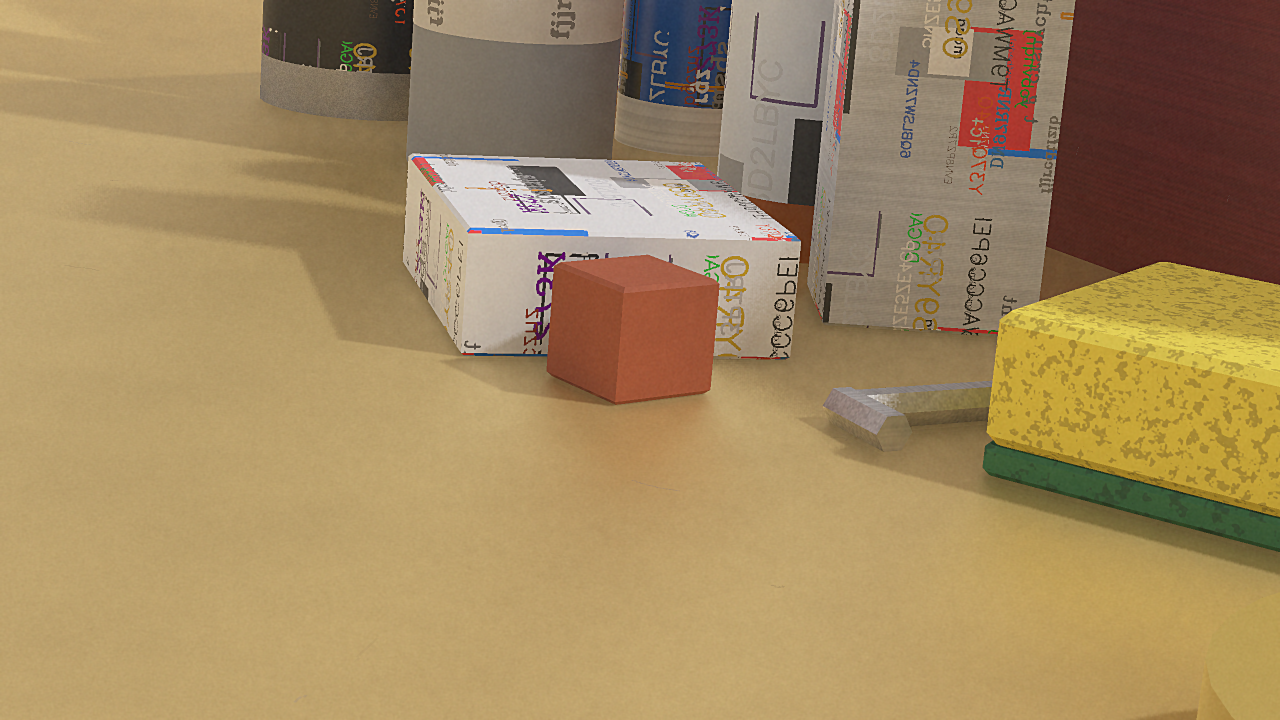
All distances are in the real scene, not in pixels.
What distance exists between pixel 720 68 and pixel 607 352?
285 mm

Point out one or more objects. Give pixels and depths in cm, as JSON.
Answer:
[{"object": "hex key", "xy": [905, 410], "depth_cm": 51.2}, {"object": "box", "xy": [588, 211], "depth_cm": 56.1}]

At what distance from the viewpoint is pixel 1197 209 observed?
0.645 m

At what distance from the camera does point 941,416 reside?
1.697 feet

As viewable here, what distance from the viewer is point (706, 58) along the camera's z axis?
781mm

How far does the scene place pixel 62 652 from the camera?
0.368m

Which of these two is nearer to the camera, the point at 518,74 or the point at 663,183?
the point at 663,183

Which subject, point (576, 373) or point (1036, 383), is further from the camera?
point (576, 373)

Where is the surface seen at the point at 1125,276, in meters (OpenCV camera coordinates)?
(0.098, -0.017, 0.518)

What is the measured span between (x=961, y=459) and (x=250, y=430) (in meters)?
0.136

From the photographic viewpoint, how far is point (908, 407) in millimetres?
512

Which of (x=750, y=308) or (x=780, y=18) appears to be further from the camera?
(x=780, y=18)

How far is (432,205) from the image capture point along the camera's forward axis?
22.74 inches

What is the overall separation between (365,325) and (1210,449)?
192 mm

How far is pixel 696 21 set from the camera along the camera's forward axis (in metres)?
0.778

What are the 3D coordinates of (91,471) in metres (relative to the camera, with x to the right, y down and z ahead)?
(-0.096, 0.019, 0.448)

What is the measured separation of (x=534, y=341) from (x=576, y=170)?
0.245ft

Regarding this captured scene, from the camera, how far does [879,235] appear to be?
1.924 ft
